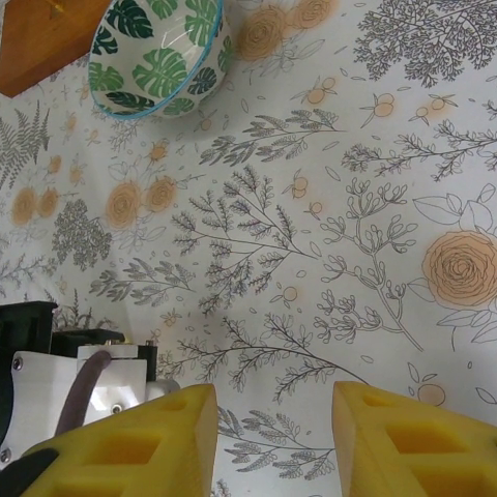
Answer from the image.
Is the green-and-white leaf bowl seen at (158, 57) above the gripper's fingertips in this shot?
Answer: Yes.
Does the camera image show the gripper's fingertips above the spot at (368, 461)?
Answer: Yes.
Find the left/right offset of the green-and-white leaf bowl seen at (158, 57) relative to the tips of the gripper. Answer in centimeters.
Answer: It's 8.9 centimeters left.
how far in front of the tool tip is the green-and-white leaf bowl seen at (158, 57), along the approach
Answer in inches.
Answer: 11.5 inches along the approach axis.
